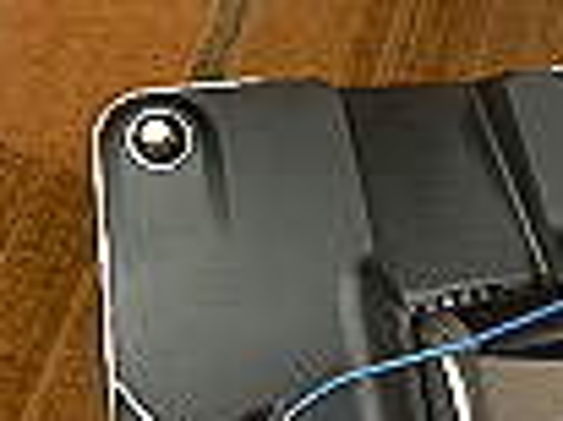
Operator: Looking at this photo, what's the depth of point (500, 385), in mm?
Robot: About 300 mm from the camera.
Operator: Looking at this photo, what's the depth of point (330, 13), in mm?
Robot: About 799 mm from the camera.
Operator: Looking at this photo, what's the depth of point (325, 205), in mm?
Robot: About 449 mm from the camera.
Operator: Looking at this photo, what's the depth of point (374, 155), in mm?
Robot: About 510 mm from the camera.
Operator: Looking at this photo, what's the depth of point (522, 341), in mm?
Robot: About 321 mm from the camera.
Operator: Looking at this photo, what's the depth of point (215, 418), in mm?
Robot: About 391 mm from the camera.
